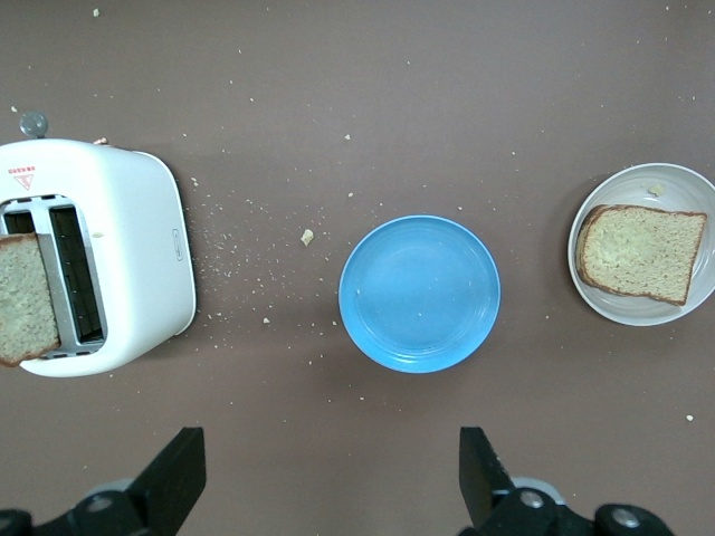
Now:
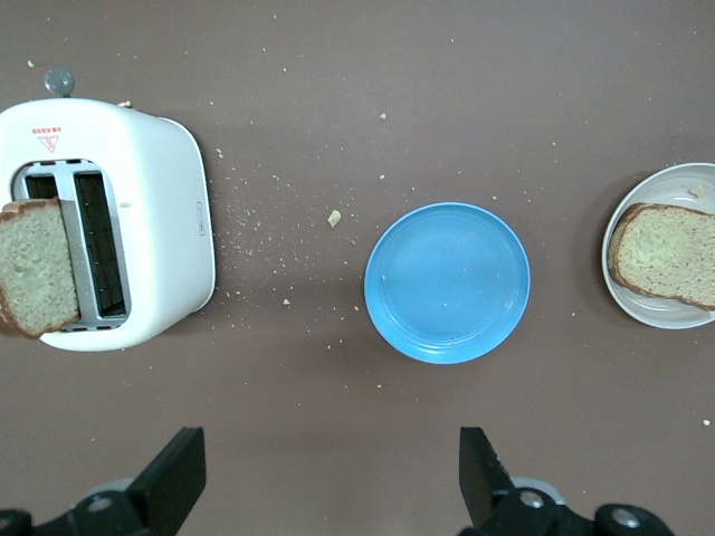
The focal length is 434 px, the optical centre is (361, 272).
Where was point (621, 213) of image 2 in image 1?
[584, 216]
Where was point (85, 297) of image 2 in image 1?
[64, 325]
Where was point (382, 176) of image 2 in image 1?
[351, 194]
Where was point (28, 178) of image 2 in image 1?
[6, 215]
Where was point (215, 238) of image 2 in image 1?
[194, 262]
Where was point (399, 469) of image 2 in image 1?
[387, 481]
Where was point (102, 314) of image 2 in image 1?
[81, 340]
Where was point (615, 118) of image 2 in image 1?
[570, 126]
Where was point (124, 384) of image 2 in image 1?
[114, 410]
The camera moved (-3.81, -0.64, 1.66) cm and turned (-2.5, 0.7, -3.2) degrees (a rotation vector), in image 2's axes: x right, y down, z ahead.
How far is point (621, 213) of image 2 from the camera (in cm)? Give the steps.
Match in image 1: (584, 216)
Lens distortion: small
With the camera's turn undone = (584, 216) rotated by (2.5, -0.7, 3.2) degrees = (582, 209)
Shift in x = 582 − 621 = -39 px
Pixels from centre = 582 − 361 = 221 px
Depth = (focal length × move right − pixels from centre × move ahead) ÷ shift = (434 × (-3.81) − 221 × 1.66) ÷ (-39) = (-1653.54 − 366.86) ÷ (-39) = -2020.4 ÷ (-39) = 51.8 cm
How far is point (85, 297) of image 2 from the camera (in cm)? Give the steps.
Match in image 1: (64, 325)
Lens distortion: small
With the camera's turn undone = (64, 325) rotated by (2.5, -0.7, 3.2) degrees = (55, 289)
Shift in x = 55 − 85 = -30 px
Pixels from centre = 55 − 361 = -306 px
Depth = (focal length × move right − pixels from centre × move ahead) ÷ shift = (434 × (-3.81) − (-306) × 1.66) ÷ (-30) = (-1653.54 − (-507.96)) ÷ (-30) = -1145.58 ÷ (-30) = 38.2 cm
